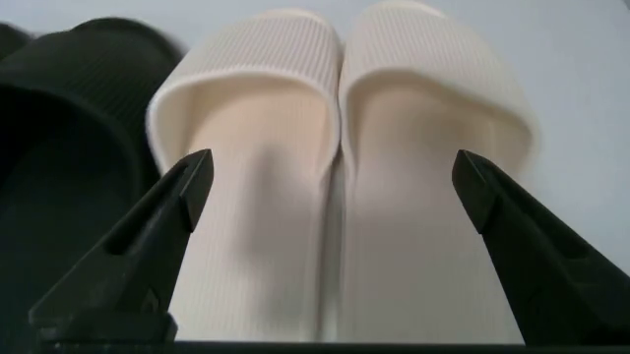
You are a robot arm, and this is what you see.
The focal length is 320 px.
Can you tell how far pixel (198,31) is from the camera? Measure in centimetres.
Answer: 23.8 cm
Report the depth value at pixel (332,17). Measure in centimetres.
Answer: 23.6 cm
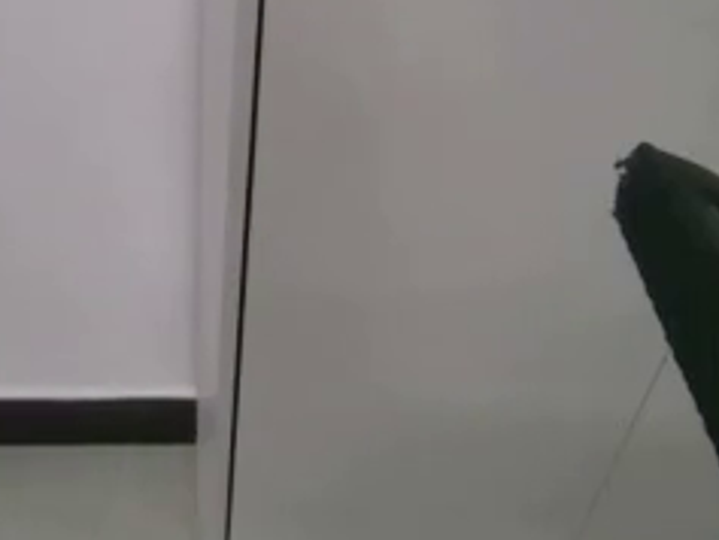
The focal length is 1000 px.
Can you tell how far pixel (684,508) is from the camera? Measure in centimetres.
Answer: 70.1 cm
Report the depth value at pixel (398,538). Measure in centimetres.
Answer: 68.1 cm
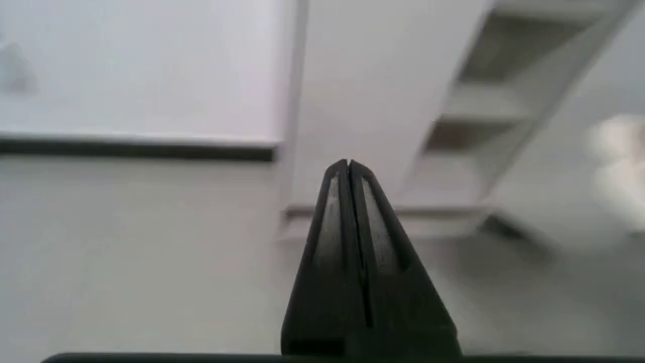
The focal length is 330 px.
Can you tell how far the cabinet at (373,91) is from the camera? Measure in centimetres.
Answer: 48.6 cm
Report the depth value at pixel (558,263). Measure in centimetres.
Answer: 75.6 cm
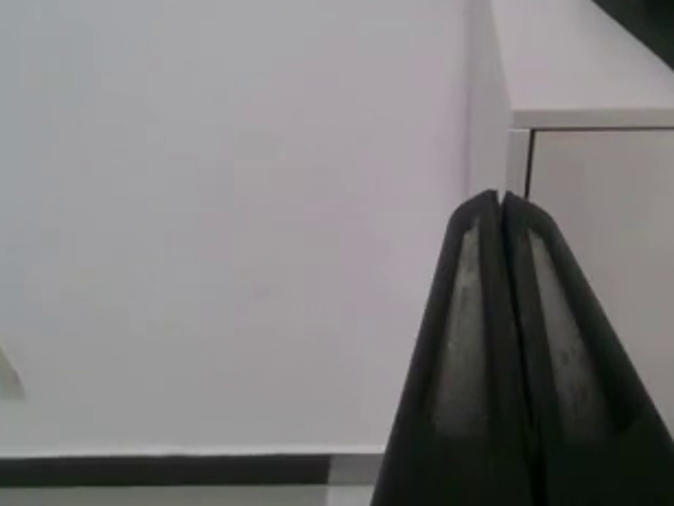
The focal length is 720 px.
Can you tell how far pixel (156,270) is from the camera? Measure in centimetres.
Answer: 72.5 cm
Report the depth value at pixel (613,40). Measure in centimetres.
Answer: 32.5 cm
